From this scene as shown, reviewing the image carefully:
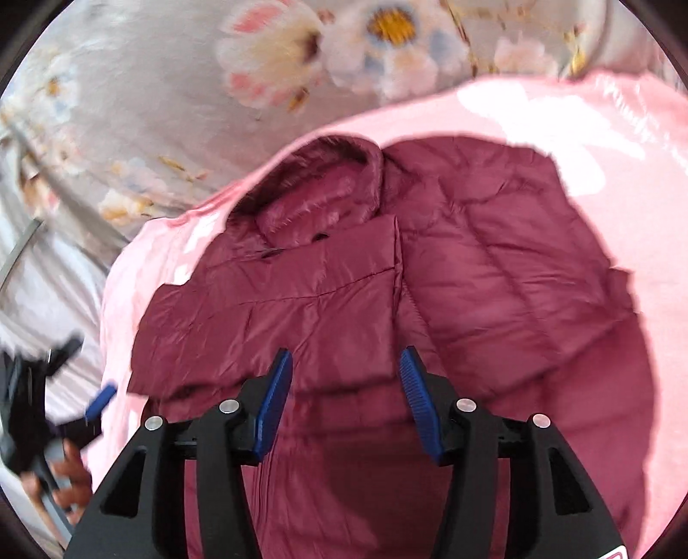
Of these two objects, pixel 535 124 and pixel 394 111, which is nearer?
pixel 535 124

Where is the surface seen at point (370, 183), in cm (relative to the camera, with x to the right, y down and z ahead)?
(2.4, -9.9, 23.6)

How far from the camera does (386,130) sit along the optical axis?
1.098ft

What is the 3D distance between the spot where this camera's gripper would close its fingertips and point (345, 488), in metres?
0.094

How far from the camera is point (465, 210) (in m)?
0.193

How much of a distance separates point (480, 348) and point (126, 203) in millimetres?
768

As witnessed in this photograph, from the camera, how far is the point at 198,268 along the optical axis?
38.9 cm

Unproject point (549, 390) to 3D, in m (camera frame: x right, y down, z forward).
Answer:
(0.114, 0.057, 0.109)

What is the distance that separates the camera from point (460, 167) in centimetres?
21.7

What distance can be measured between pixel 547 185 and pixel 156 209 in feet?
2.494

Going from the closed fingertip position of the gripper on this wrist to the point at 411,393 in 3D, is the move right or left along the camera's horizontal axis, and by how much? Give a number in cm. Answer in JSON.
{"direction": "right", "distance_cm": 2.5}

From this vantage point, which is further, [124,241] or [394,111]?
[124,241]

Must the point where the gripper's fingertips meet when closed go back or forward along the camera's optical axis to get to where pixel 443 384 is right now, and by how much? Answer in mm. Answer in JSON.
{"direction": "back", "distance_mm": 42}

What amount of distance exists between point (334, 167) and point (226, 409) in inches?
12.00

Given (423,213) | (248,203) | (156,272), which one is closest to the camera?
(423,213)

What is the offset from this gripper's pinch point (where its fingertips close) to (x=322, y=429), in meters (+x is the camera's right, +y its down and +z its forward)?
(-0.017, 0.064, 0.042)

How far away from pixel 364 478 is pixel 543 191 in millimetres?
249

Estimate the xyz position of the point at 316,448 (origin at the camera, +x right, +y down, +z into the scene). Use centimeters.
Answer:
(-2.1, 11.4, 16.6)

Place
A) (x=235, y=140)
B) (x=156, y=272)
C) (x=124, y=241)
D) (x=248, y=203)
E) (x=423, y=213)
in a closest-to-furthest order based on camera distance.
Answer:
(x=423, y=213) → (x=248, y=203) → (x=235, y=140) → (x=156, y=272) → (x=124, y=241)

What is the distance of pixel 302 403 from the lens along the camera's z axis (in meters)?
0.190

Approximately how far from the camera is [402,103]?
360mm

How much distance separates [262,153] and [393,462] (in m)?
0.508

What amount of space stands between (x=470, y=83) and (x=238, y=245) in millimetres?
441

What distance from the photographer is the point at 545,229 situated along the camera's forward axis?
0.150 m

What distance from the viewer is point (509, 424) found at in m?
0.069

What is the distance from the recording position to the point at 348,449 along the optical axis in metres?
0.154

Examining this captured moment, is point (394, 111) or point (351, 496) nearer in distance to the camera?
point (351, 496)
